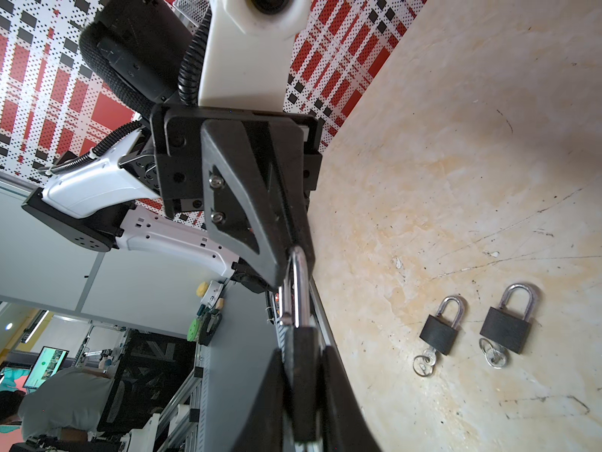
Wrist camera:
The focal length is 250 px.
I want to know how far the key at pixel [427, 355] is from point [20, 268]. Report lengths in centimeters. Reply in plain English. From the key at pixel [427, 355] to point [20, 268] it is 106 cm.
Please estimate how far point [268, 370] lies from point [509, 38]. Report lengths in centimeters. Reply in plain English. Measured point to point, point [268, 370] and point [509, 38] are 51 cm apart.
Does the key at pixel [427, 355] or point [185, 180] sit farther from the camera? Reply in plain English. Depth comparison of the key at pixel [427, 355] and point [185, 180]: the farther is the key at pixel [427, 355].
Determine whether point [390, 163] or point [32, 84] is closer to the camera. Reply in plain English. In the depth comparison of point [390, 163] and point [32, 84], the closer one is point [390, 163].
